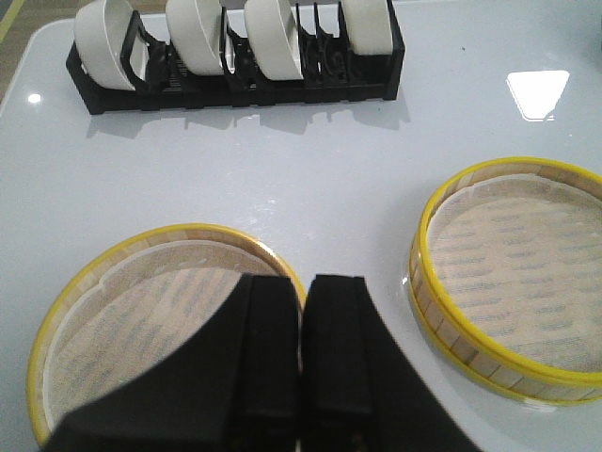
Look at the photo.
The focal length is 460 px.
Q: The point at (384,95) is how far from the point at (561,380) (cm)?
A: Approx. 39.0 cm.
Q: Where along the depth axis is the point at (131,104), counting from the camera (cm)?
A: Approx. 59.7 cm.
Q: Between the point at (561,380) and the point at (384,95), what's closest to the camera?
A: The point at (561,380).
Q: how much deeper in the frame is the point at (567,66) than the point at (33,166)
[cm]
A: Approx. 8.9 cm.
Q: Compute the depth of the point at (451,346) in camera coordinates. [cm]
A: Approx. 39.0 cm.
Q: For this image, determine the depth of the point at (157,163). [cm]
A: Approx. 55.2 cm.
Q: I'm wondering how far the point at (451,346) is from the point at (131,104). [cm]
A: Approx. 47.3 cm.
